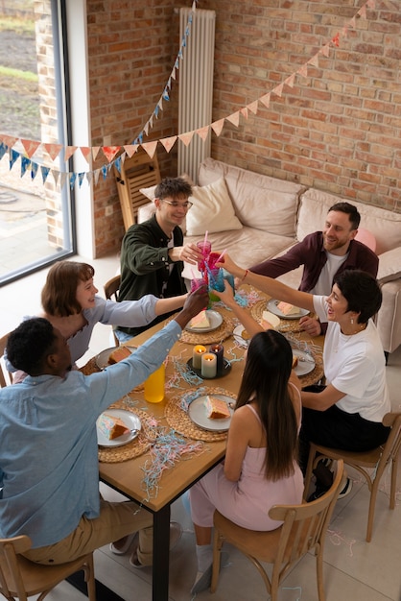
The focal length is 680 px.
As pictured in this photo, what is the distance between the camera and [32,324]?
2.31m

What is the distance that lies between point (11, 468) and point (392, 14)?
4079 millimetres

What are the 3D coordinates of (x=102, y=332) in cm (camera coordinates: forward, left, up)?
(481, 69, -23)

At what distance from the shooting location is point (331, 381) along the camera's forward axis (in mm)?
3000

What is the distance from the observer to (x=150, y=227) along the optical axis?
11.9 ft

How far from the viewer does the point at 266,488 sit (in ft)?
8.34

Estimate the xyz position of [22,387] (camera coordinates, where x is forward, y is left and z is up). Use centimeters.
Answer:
(230, 60, -29)

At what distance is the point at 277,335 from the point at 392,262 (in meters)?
2.29

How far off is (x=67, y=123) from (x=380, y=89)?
7.85 ft

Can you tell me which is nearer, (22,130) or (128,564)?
(128,564)

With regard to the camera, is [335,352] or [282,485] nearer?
[282,485]

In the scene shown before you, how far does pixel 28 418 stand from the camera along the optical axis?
228 cm

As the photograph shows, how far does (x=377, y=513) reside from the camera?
338cm

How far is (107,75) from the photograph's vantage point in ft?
17.5

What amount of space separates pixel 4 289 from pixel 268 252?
207cm

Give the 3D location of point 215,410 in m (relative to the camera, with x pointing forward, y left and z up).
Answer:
(2.74, -0.06, -0.44)

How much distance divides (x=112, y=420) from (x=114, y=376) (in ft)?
1.07

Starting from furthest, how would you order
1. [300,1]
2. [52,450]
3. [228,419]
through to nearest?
1. [300,1]
2. [228,419]
3. [52,450]

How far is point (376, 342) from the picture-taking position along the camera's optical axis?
9.57 ft

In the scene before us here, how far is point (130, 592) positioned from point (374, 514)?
1266 millimetres

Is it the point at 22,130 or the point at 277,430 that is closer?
the point at 277,430

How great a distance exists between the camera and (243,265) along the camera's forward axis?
5.01 metres

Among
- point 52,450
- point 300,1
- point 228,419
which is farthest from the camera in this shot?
point 300,1
